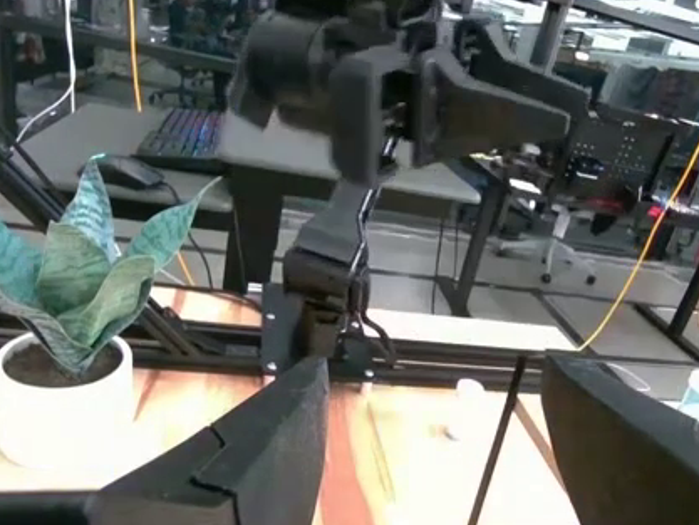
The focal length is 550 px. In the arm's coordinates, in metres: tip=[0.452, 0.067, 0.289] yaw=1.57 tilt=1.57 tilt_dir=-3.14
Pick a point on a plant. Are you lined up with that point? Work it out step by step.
Plant: at (62, 301)
Where the gripper would land if lowered straight down: below the image
Gap right in the image ≈ -0.220 m
Gap up in the image ≈ 0.255 m
Image right, in the arm's axes = (cos(yaw), sin(yaw)) = (cos(1.57), sin(1.57)) = (0.001, 1.000)
Image up, in the arm's axes = (-sin(yaw), cos(yaw)) = (-1.000, 0.001)
Move = gap right * image right + gap up * image up = -0.220 * (0.001, 1.000) + 0.255 * (-1.000, 0.001) = (-0.255, -0.220) m
New position = tip + move = (0.452, 0.067) + (-0.255, -0.220) = (0.197, -0.153) m
Distance to move = sqrt((-0.255)^2 + (-0.220)^2) = 0.337 m
Lined up (within 0.02 m)? 0.337 >= 0.02, so no
